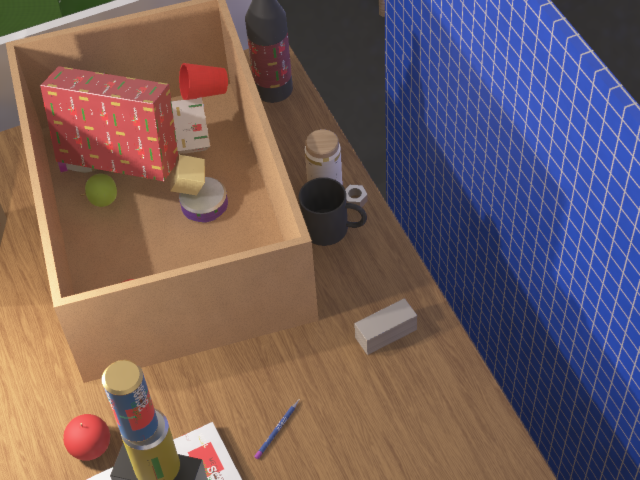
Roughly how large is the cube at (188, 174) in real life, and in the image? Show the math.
Physical size ≈ 6.6 cm
Edges: (185, 193), (191, 157)
Size in the image = √((191 − 185)² + (193 − 157)²) = 36 px
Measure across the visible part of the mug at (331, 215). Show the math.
Physical size ≈ 11.4 cm
Edges: (308, 181), (344, 235)
Size in the image = √((344 − 308)² + (235 − 181)²) = 65 px
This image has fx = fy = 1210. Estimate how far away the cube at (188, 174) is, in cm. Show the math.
Distance = focal length × physical size ÷ size in the image = 1210 × 6.6 ÷ 36 = 221.8 cm
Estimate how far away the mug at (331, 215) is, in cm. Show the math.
Distance = focal length × physical size ÷ size in the image = 1210 × 11.4 ÷ 65 = 212.2 cm
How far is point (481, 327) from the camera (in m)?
2.68
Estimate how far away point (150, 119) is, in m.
2.02
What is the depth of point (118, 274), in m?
2.11
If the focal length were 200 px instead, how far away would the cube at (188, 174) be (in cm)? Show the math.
Distance = focal length × physical size ÷ size in the image = 200 × 6.6 ÷ 36 = 36.7 cm
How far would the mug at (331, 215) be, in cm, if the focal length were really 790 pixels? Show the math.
Distance = focal length × physical size ÷ size in the image = 790 × 11.4 ÷ 65 = 138.6 cm
